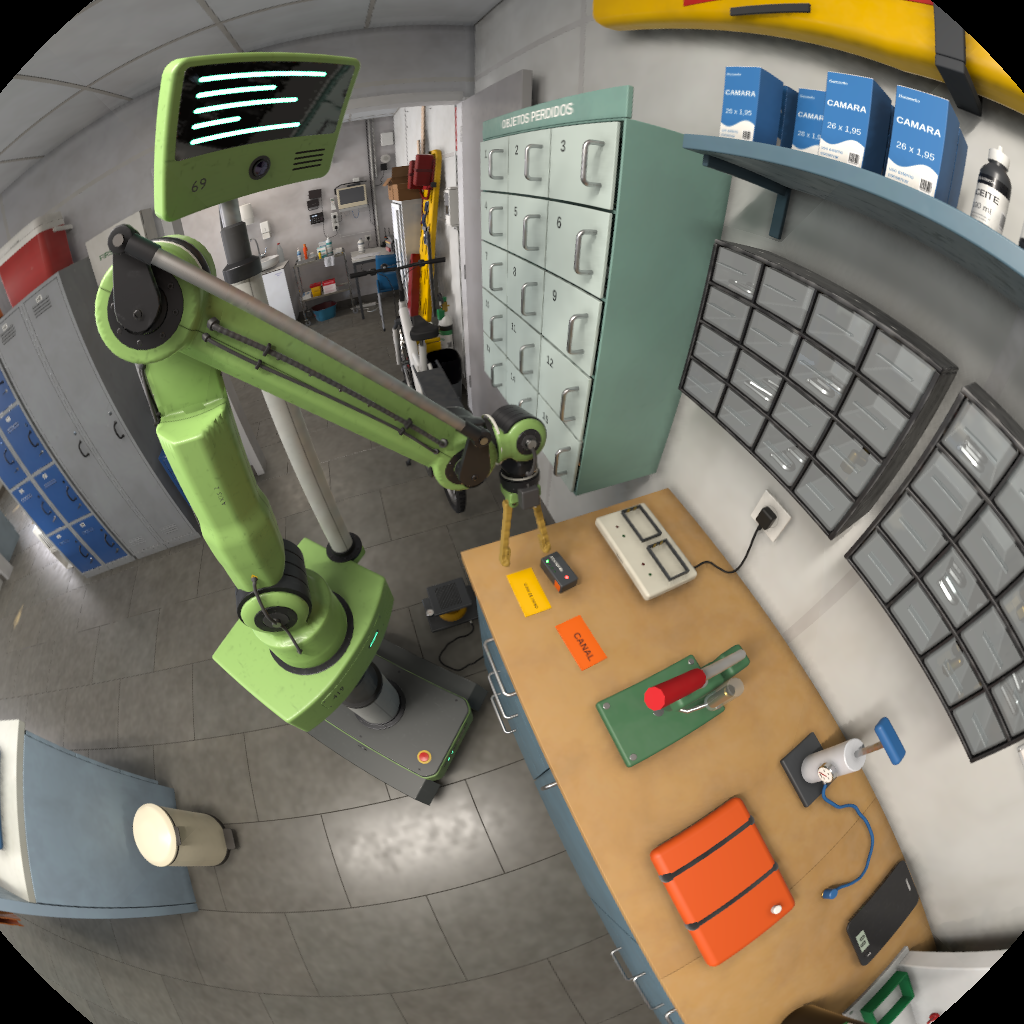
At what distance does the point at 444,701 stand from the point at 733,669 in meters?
1.02

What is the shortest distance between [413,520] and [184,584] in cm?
147.8

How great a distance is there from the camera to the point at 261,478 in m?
2.34

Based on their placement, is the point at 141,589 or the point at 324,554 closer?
the point at 324,554

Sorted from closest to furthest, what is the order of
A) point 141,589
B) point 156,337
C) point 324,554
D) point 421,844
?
point 156,337 < point 324,554 < point 421,844 < point 141,589

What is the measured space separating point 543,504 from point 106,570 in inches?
121.04

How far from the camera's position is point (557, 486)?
1843 millimetres

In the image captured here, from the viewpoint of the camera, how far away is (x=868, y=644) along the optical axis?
1.692ft

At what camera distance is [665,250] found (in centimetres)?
59.2

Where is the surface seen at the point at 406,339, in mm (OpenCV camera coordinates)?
(-628, -1026, 2166)

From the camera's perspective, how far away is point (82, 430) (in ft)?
3.81

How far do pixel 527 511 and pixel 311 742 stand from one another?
1.57m

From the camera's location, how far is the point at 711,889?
1.280ft

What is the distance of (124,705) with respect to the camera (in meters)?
1.22

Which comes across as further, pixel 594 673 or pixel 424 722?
pixel 424 722

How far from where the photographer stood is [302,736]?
1321mm

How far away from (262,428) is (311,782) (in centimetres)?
261.8

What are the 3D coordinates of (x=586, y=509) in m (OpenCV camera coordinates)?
(0.305, -0.010, 1.614)

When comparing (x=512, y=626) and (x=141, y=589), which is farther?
(x=141, y=589)

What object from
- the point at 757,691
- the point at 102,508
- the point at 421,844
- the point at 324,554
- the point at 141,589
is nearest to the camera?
the point at 757,691

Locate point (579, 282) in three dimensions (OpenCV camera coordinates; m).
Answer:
(0.131, -0.447, 0.681)

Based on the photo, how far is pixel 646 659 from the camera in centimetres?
73.2

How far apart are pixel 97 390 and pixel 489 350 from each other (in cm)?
193.3
